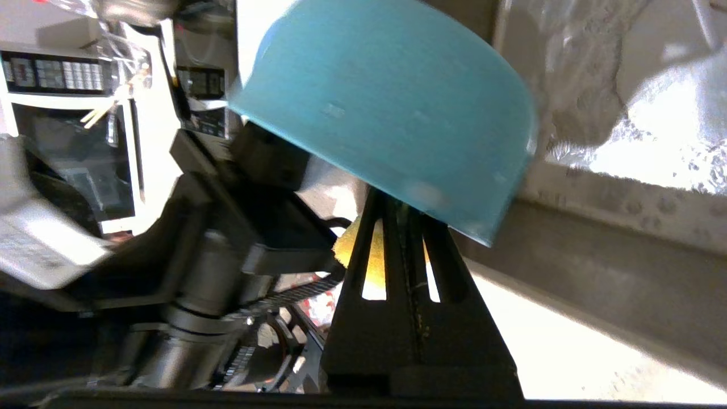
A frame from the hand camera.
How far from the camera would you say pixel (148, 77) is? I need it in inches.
35.7in
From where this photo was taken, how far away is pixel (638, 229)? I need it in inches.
14.8in
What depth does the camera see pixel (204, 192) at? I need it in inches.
7.1in
